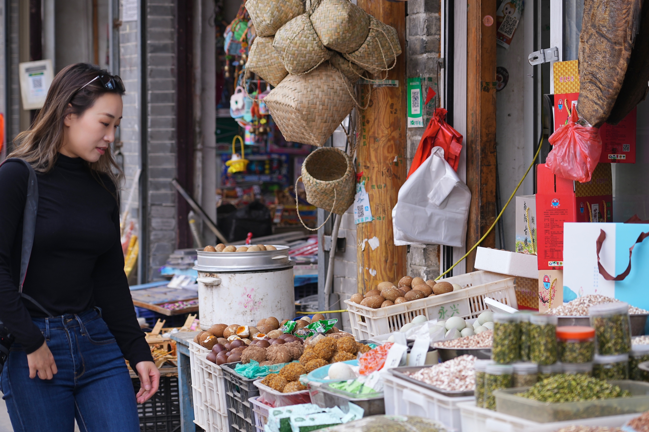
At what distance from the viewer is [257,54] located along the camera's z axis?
5.38 m

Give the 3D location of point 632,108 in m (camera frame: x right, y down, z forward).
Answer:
(1.46, -0.51, 3.84)

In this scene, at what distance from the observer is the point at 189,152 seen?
8613mm

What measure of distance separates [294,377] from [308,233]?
6115 millimetres

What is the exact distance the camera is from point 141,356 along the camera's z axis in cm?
329

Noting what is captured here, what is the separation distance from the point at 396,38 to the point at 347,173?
3.09 feet

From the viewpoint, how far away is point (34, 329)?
2.84 m

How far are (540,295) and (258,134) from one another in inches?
160

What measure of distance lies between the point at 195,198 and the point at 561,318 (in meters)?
6.21

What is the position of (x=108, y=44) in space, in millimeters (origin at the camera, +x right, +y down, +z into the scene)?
(-2988, -2385, 11516)

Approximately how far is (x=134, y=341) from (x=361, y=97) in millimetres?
2738

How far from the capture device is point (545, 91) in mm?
5315

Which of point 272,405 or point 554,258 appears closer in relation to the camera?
point 272,405

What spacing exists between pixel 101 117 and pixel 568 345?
6.08 feet

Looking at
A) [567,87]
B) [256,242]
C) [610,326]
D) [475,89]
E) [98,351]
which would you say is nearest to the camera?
[610,326]

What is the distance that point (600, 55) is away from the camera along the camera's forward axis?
3.65 meters

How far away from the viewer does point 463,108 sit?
5168 mm

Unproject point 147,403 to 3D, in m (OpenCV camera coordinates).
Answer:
(-1.15, 1.22, 5.40)

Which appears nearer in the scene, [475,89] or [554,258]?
[554,258]

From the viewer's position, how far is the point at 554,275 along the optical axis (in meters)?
4.10

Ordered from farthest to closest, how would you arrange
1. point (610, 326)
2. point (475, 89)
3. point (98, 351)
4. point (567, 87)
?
point (475, 89) → point (567, 87) → point (98, 351) → point (610, 326)

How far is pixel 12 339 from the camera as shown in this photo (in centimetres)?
288

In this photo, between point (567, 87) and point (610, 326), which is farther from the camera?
point (567, 87)
